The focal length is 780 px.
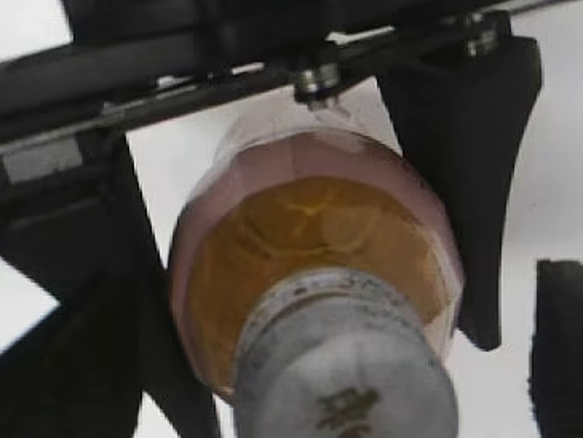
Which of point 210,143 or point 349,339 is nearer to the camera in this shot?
point 349,339

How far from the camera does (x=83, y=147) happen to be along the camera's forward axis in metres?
0.147

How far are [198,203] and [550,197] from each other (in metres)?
0.207

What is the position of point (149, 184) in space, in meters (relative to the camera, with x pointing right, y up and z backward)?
(-0.056, 0.014, -0.318)

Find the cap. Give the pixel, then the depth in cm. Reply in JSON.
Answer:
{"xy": [342, 424], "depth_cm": 10.2}

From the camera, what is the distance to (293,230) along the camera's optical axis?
136mm

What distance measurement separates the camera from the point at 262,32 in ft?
0.381

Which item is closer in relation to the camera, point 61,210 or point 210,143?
point 61,210

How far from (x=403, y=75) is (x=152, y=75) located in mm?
61

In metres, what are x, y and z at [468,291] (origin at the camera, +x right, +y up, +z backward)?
(0.038, -0.016, -0.169)

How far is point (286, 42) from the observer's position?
0.118 metres

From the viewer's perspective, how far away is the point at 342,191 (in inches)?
5.54

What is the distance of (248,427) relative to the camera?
102mm

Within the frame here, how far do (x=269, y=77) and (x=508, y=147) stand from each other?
0.050 meters

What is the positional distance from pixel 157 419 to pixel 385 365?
253mm

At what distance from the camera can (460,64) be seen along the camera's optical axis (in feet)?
0.483

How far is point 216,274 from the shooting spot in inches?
5.53

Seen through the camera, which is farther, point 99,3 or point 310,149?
point 310,149
